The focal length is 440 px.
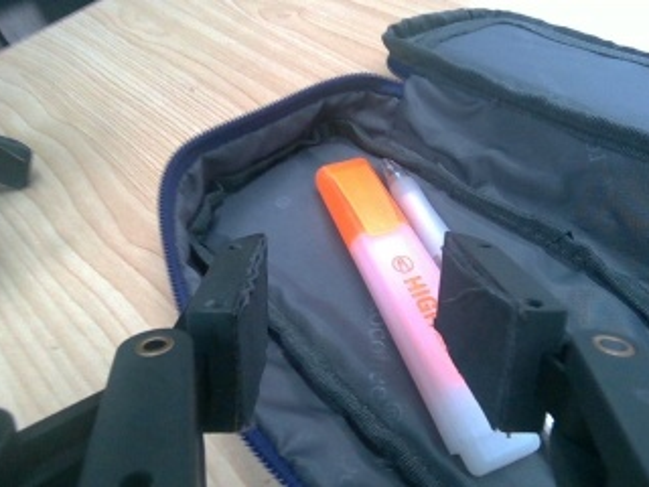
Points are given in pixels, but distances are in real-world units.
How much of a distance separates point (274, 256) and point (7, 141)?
16.7 centimetres

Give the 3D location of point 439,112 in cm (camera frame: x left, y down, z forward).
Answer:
(-4.9, -5.6, 19.0)

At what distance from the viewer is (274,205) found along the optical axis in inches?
7.25

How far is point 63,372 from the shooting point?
167 millimetres

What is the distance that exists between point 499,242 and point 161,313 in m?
0.135

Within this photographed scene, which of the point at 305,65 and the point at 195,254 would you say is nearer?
the point at 195,254

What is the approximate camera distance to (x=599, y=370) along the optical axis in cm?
6.2

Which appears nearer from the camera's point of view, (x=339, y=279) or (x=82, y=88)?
(x=339, y=279)

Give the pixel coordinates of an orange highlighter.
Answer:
(396, 295)

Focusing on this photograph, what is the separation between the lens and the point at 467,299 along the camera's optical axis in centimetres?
8.5

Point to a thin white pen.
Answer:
[416,216]

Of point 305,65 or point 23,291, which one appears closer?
point 23,291

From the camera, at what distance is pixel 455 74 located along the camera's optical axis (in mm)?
182

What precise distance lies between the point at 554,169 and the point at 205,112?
0.599 ft

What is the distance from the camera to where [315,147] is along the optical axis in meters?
0.203

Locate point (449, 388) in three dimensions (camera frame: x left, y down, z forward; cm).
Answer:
(-3.5, 4.1, 12.6)

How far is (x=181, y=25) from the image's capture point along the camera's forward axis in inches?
12.48

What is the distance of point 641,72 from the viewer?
19.0 cm

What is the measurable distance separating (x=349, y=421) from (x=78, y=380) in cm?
10.7
